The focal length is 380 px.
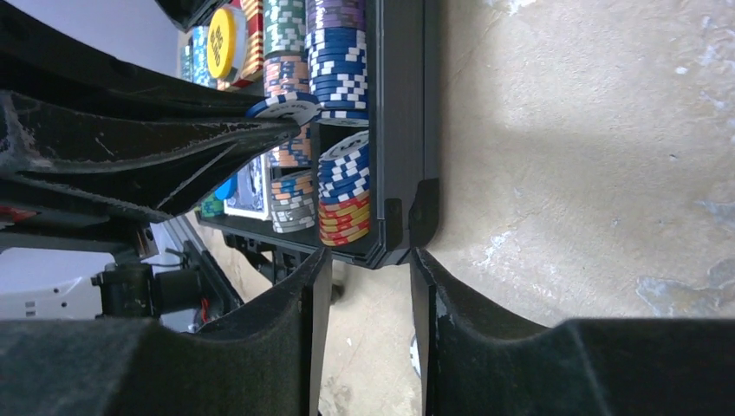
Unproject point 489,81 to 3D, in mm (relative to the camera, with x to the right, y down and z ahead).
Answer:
(60, -70, 197)

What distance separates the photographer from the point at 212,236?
0.55 meters

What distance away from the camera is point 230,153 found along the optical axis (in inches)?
7.34

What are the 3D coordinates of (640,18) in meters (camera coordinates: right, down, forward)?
(0.104, -0.076, 0.145)

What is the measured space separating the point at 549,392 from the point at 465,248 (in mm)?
180

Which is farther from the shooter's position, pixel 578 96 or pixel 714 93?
pixel 578 96

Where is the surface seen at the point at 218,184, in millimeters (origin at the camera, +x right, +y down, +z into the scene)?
(-81, -16, 196)

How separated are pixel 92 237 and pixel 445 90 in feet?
0.62

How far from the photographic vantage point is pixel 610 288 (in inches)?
6.28

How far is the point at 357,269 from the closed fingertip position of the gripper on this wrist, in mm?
148

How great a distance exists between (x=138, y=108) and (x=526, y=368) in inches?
6.18

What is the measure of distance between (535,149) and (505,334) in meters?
0.14

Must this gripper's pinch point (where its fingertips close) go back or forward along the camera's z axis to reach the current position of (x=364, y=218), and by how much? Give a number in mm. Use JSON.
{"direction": "forward", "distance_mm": 51}

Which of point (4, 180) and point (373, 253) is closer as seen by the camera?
point (4, 180)

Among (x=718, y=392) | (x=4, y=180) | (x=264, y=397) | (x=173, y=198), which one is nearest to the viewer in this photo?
(x=718, y=392)

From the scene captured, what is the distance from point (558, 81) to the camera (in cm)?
17.0

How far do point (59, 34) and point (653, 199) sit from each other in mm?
222

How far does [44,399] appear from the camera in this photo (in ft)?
0.10

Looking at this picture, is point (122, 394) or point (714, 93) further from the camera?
point (714, 93)

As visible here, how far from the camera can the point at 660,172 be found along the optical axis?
14.4 cm

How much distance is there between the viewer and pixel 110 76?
13.4 cm

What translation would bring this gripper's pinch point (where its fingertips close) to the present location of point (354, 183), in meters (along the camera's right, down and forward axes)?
(-0.009, -0.031, 0.049)

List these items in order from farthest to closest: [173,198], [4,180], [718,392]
[173,198], [4,180], [718,392]

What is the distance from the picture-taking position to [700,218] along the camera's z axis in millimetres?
136

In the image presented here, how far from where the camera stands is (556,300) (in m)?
0.18

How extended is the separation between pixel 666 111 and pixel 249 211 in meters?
0.27

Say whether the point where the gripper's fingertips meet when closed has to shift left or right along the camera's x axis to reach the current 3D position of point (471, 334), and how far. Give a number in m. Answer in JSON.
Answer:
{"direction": "right", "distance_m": 0.018}
